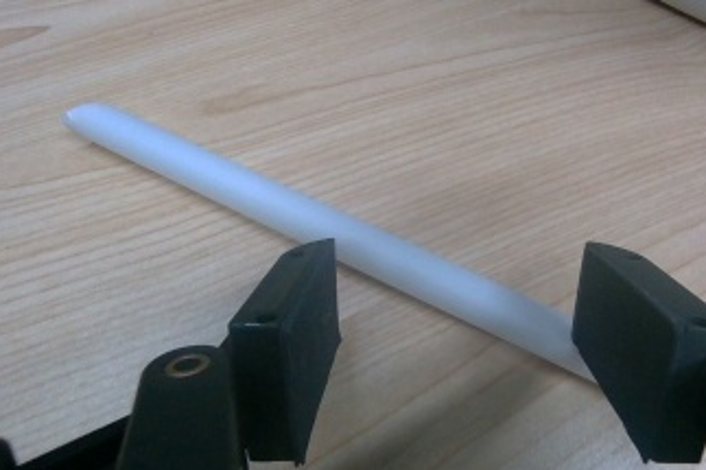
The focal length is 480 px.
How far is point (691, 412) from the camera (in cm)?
7.1
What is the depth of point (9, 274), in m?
0.115
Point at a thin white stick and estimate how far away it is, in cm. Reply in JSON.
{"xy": [278, 208], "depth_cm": 12.1}
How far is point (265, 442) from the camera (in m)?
0.071
